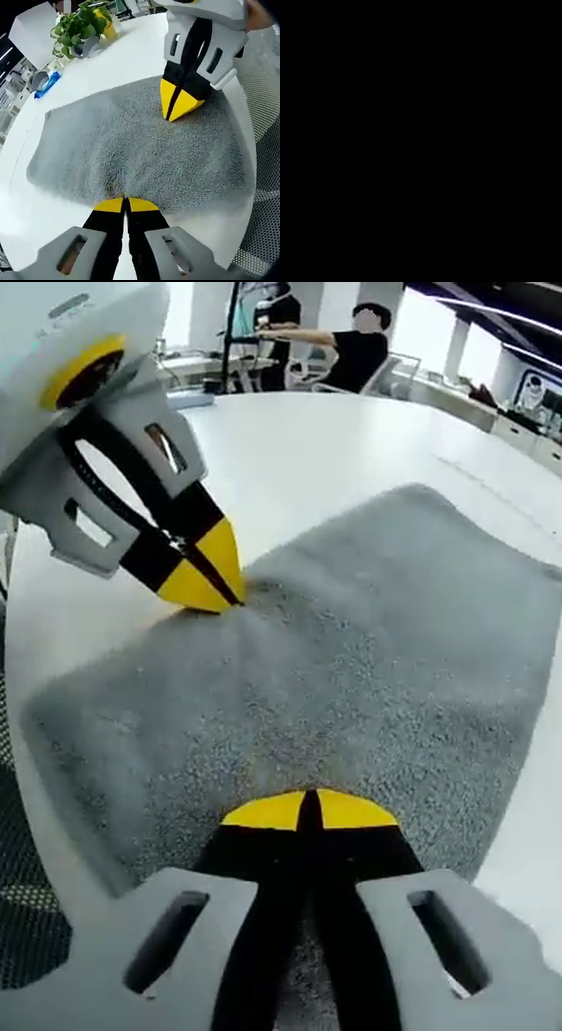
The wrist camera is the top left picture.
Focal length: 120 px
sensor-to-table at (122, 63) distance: 0.271 metres.
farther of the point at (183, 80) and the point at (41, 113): The point at (41, 113).
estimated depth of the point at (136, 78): 0.220 metres.
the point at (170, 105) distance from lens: 0.134 metres.
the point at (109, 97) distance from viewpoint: 0.198 metres.
